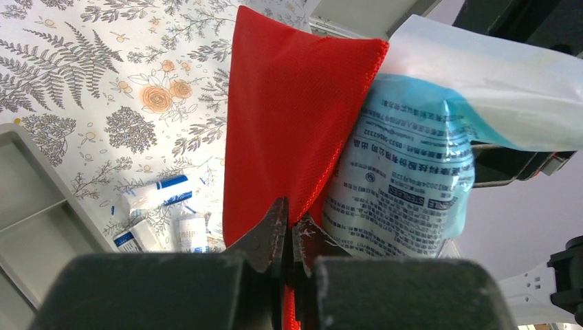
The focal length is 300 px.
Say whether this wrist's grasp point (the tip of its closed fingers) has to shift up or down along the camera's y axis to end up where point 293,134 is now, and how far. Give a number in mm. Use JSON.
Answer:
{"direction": "up", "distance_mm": 31}

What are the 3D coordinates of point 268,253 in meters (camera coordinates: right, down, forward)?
(-0.007, 0.023, 0.079)

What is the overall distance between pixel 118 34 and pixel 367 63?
1.403 ft

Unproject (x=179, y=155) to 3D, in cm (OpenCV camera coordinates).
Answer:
(-15.8, -1.8, 40.9)

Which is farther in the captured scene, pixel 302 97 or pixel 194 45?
pixel 194 45

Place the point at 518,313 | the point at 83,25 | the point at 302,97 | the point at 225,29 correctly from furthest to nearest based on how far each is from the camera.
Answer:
the point at 225,29 > the point at 518,313 > the point at 83,25 > the point at 302,97

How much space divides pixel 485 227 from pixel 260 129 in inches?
33.36

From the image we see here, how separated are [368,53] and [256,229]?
0.220 ft

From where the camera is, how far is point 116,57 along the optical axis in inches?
15.26

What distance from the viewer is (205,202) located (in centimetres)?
41.7

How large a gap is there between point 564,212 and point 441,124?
795 millimetres

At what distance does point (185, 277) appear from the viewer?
0.032m

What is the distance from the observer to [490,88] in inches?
3.11

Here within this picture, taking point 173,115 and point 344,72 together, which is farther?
point 173,115

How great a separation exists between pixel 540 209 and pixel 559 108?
2.564 feet

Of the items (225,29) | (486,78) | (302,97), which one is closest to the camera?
(486,78)

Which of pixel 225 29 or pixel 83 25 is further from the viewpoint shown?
pixel 225 29

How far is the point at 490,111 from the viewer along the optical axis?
7.9 cm

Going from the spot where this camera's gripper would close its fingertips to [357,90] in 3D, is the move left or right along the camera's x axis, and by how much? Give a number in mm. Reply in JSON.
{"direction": "right", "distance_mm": 22}

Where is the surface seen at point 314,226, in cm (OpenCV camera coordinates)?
(0.8, 2.0, 10.3)

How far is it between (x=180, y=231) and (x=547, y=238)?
0.811m

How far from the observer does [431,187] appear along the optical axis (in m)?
0.089

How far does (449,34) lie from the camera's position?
0.091 meters

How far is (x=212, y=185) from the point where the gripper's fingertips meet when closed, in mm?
303

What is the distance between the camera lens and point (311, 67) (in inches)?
4.06

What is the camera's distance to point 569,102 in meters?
0.075

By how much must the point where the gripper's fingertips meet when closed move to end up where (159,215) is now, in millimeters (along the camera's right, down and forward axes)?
(-167, 41, 225)
